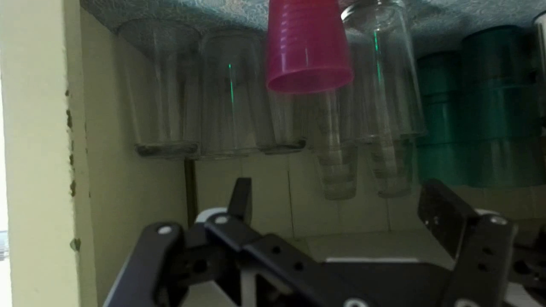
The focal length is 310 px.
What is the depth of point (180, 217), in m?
0.486
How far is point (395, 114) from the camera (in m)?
0.285
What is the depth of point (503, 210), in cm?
47.9
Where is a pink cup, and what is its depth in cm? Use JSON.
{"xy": [309, 67], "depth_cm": 23.4}
